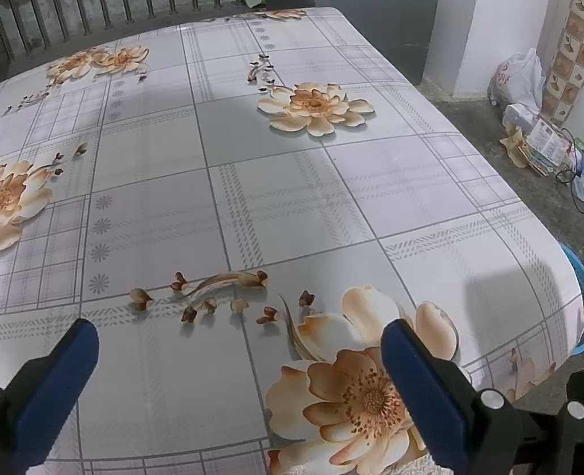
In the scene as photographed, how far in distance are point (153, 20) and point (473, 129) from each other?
6.333ft

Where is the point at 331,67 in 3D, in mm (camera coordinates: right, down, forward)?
(55, -207, 395)

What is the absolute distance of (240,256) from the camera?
0.225 m

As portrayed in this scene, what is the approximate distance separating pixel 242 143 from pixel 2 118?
34.4 centimetres

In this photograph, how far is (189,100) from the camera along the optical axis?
0.337 meters

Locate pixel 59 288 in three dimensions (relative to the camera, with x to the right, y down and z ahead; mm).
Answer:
(-156, 36, 198)

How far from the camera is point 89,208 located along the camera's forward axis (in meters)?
0.243

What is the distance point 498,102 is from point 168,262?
158.3cm

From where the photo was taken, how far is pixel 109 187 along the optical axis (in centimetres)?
25.8

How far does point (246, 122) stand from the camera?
1.032 feet

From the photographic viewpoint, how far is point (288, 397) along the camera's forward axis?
169 mm

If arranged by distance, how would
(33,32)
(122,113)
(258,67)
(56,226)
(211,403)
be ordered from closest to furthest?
(211,403) < (56,226) < (122,113) < (258,67) < (33,32)

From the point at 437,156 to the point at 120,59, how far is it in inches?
16.49

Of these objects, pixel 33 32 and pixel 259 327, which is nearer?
pixel 259 327

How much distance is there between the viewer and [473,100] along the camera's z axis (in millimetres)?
1316

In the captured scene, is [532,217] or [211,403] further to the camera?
[532,217]

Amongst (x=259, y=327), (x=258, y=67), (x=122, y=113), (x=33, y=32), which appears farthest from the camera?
(x=33, y=32)

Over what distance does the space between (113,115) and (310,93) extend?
213mm

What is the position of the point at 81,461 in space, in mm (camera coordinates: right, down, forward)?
(-107, 123, 135)

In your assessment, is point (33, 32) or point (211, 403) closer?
point (211, 403)

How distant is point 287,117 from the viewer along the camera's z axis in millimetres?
320

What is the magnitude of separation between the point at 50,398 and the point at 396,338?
98 millimetres

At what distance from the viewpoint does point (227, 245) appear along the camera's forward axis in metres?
0.230
